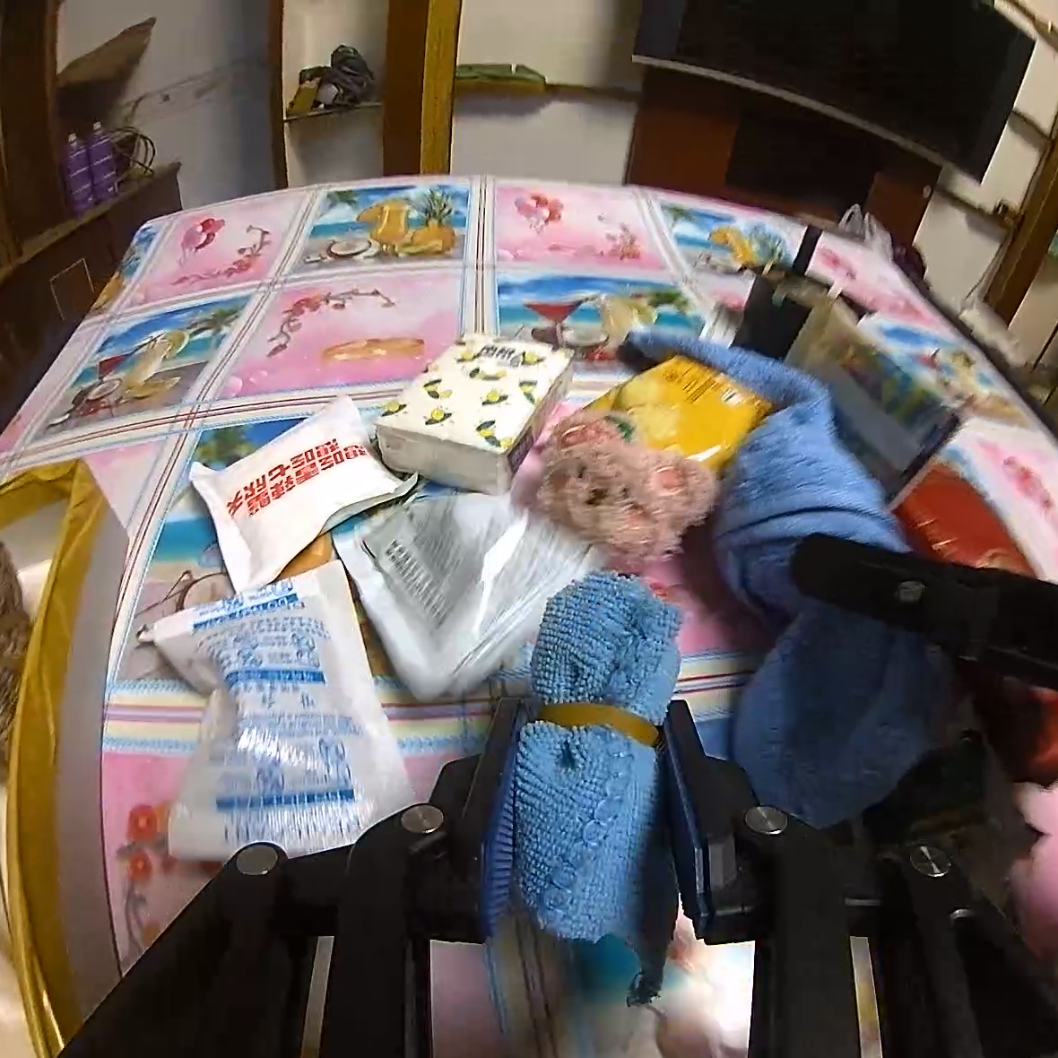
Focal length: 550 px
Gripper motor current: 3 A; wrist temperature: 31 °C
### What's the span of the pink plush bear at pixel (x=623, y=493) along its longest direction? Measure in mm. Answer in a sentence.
My estimate is 52 mm.

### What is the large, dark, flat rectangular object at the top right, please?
A television screen

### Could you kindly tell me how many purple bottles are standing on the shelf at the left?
There are two purple bottles on the shelf.

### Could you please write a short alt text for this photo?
A gripper works above a table with a colourful covering, where packets, cloths and a soft toy are scattered.

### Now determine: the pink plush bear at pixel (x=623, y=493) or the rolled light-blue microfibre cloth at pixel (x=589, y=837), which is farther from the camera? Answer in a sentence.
The pink plush bear, it's more distant.

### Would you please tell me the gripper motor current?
The gripper motor current is 3 A.

